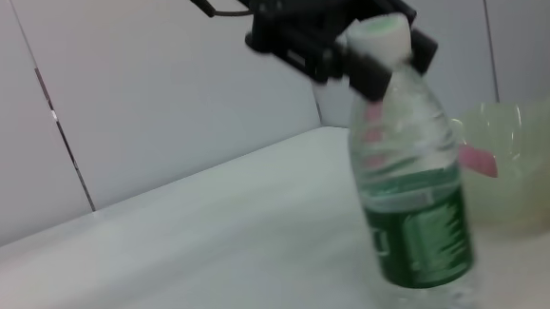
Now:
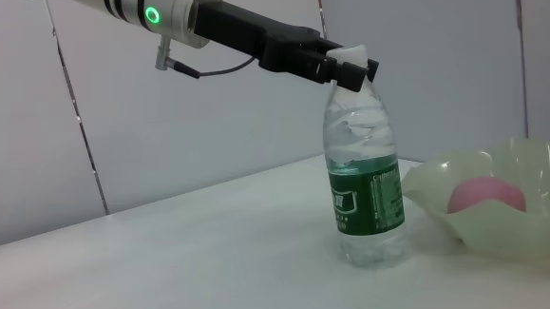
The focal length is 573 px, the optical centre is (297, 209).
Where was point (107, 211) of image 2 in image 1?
[92, 206]
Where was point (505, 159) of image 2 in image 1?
[477, 124]
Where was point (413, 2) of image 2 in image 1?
out of view
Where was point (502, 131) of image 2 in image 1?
[473, 96]
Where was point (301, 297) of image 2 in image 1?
[285, 277]
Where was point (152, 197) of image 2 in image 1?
[135, 188]
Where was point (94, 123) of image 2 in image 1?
[70, 119]
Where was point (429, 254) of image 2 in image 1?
hidden
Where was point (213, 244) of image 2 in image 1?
[198, 232]
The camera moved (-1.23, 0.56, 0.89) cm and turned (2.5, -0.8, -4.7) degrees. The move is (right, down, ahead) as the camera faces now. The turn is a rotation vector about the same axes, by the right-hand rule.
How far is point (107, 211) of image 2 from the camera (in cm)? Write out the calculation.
Same point in image 1: (92, 206)
Lens distortion: small
Corrected for the turn = (92, 206) rotated by (-2.5, 0.8, 4.7) degrees = (101, 215)
Disparity in x = 101 - 107 = -6 px, too small to triangulate
Depth by eye ~ 85.6 cm
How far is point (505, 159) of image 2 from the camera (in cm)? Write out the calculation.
Same point in image 1: (477, 124)
Lens distortion: small
Corrected for the turn = (477, 124) rotated by (-2.5, 0.8, 4.7) degrees = (490, 164)
Disparity in x = 490 - 505 = -15 px
Pixels from centre = 490 - 297 = 193 px
Depth = (focal length * move right - pixels from centre * move ahead) / disparity = (573 * (-1.23) - 193 * 0.89) / (-15) = (-704.79 - 171.77) / (-15) = -876.56 / (-15) = 58.4 cm
